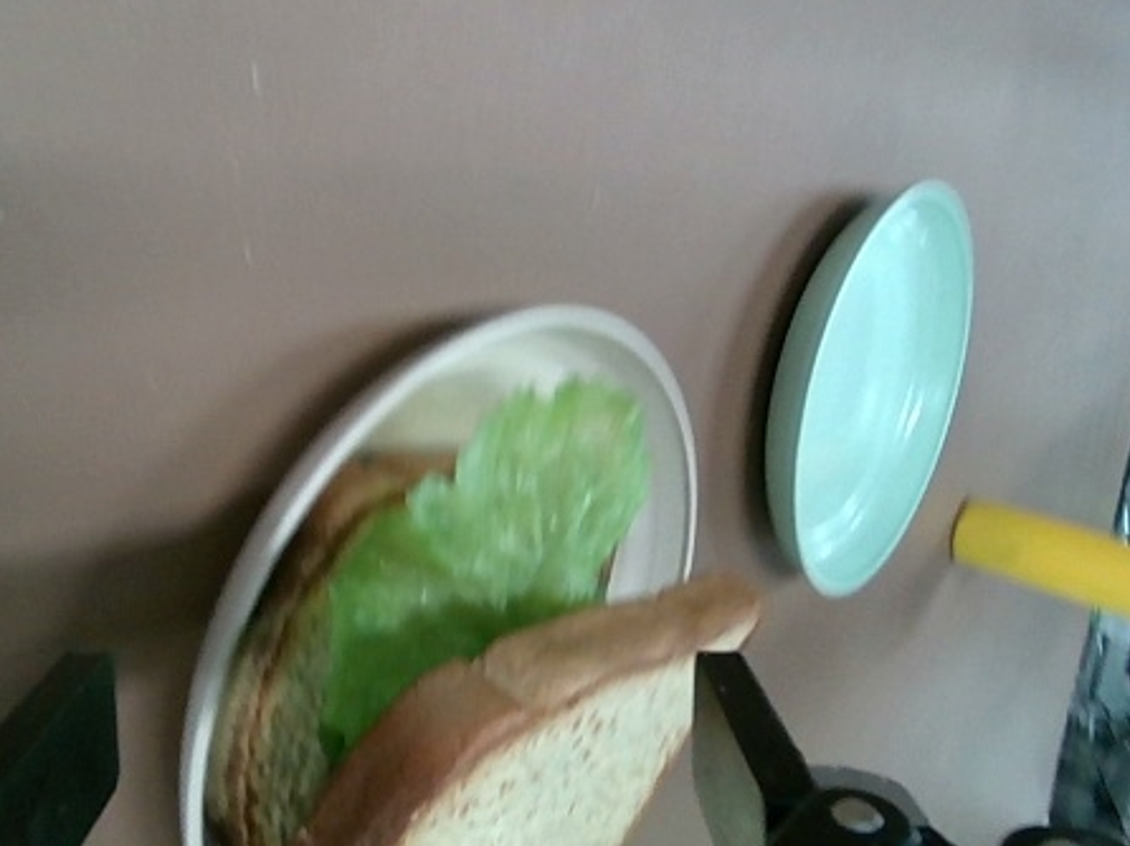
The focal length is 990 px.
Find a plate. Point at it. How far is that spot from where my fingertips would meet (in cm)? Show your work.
Where the fingertips would meet: pixel (407, 673), depth ~ 16.4 cm
Plate: pixel (870, 368), depth ~ 50.5 cm
Forward = object depth - fingertip depth = 50.5 - 16.4 = 34.1 cm
Right of the fingertips ~ 21.7 cm
Down from the fingertips ~ -2.8 cm
Straight-line distance = sqrt(forward**2 + right**2 + down**2) = sqrt(34.1**2 + 21.7**2 + (-2.8)**2) = 40.5 cm
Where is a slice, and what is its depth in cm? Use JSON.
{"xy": [502, 783], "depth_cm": 20.2}
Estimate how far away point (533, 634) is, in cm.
22.9
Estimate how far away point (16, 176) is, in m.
0.18
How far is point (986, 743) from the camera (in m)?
0.96
